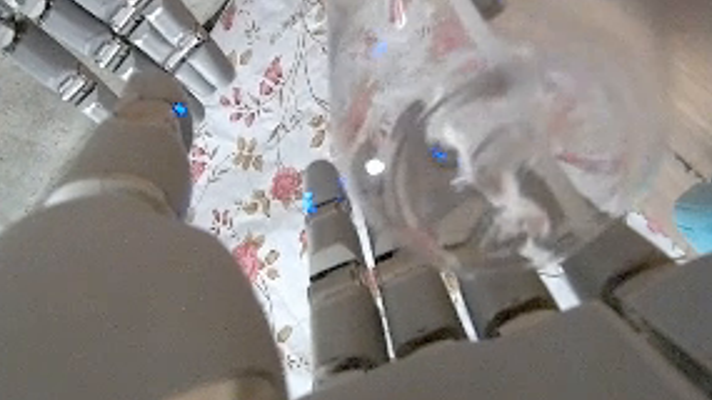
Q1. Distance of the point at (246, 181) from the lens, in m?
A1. 0.793m

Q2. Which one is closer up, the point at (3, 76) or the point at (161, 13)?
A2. the point at (161, 13)

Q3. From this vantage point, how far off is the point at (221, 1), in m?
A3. 0.930m

